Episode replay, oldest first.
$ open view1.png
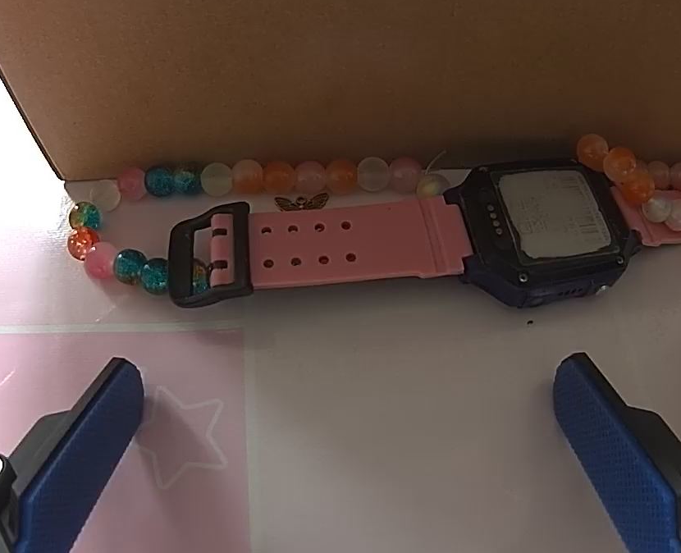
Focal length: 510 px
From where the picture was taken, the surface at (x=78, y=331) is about 14.6 cm away.
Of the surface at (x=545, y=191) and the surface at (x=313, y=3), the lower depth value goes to the surface at (x=313, y=3).
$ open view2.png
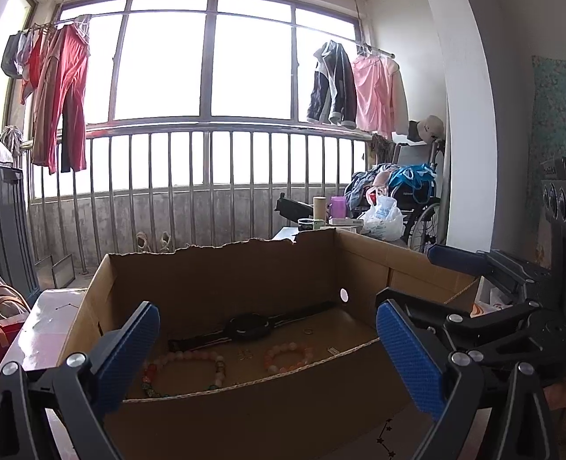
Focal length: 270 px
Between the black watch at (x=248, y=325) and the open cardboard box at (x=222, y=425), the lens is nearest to the open cardboard box.
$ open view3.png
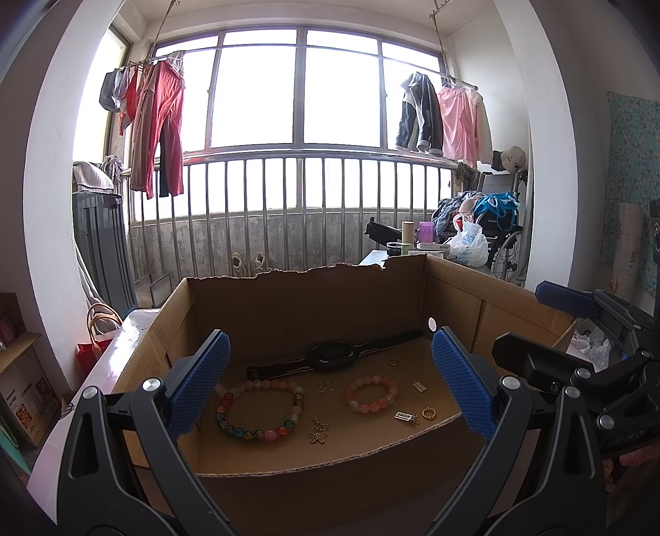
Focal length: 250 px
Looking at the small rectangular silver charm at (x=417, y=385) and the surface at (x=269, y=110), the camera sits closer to the small rectangular silver charm at (x=417, y=385).
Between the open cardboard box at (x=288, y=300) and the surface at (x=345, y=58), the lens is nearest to the open cardboard box at (x=288, y=300).
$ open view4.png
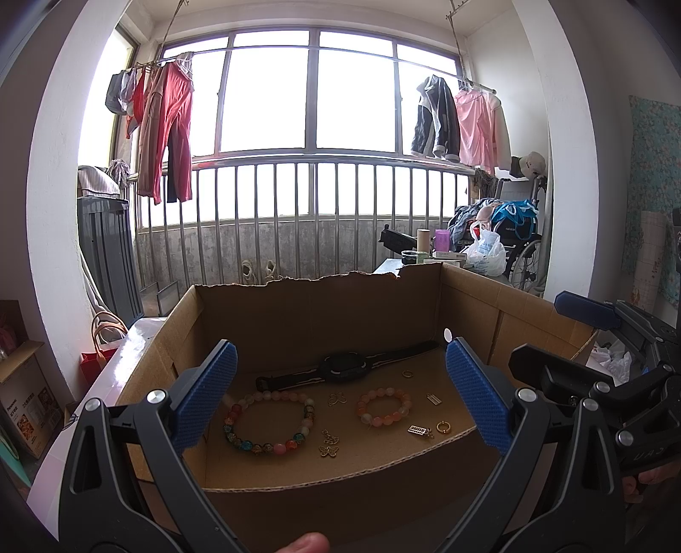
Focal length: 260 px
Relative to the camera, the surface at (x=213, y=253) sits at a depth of 183.7 cm.
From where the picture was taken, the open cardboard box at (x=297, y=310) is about 29.9 cm away.
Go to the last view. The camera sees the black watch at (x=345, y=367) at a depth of 29.7 cm.
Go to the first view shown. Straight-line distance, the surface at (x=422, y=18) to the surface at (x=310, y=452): 11.5 cm.
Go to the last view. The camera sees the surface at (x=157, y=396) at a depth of 6.5 cm.
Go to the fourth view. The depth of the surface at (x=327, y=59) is 172.7 cm.
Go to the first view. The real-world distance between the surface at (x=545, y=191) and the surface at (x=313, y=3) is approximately 8.8 cm.
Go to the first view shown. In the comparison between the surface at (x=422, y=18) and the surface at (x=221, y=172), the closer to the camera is the surface at (x=422, y=18).
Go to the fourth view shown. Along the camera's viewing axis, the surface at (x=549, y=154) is 104.7 cm out.
